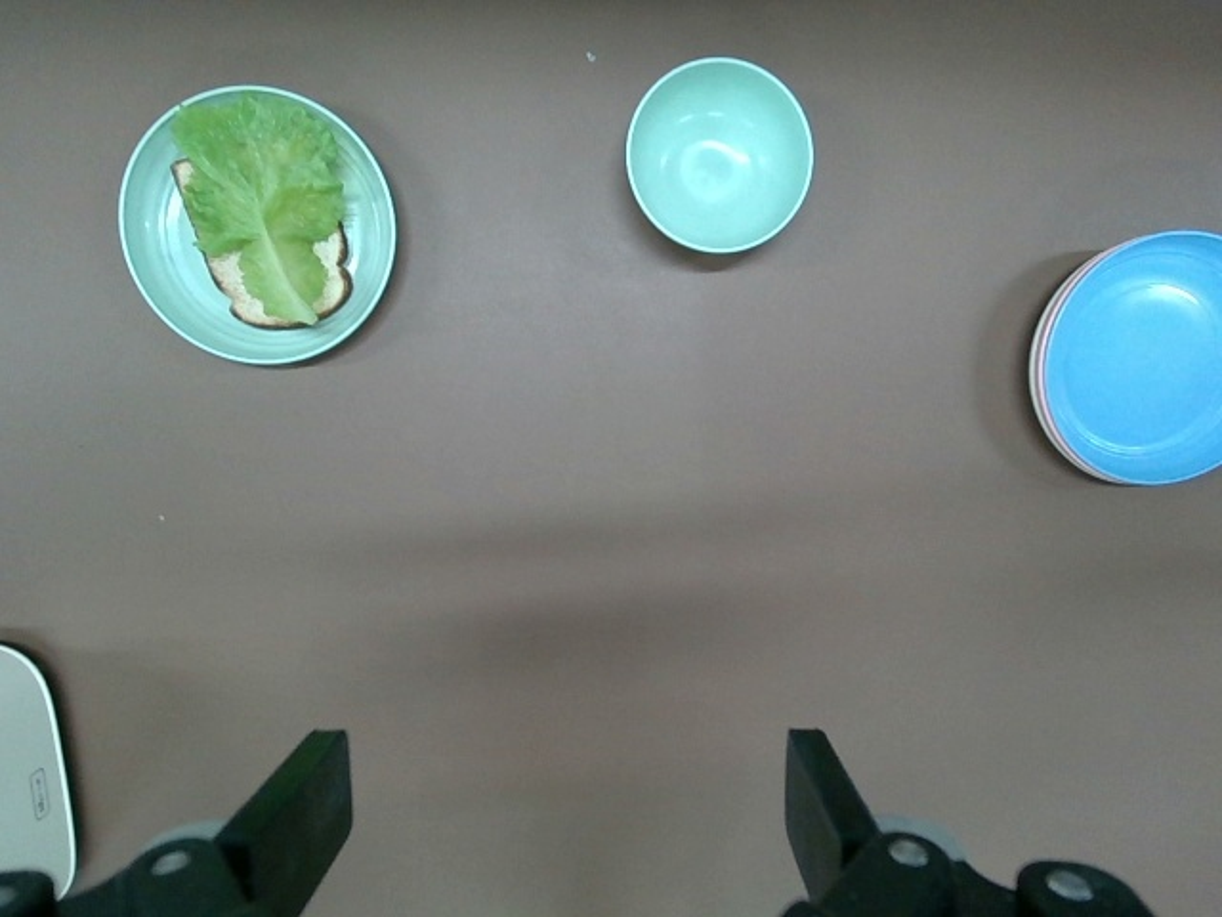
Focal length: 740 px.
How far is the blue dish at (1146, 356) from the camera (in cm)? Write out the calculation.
Physical size ≈ 19.2 cm
Edges: (1125, 243), (1125, 484)
Size in the image = 484 - 243 = 241 px
Depth = focal length · physical size / size in the image = 740 · 19.2 / 241 = 59.0 cm
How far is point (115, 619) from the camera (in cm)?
59.7
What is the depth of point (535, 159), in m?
0.57
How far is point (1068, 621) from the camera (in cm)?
63.9
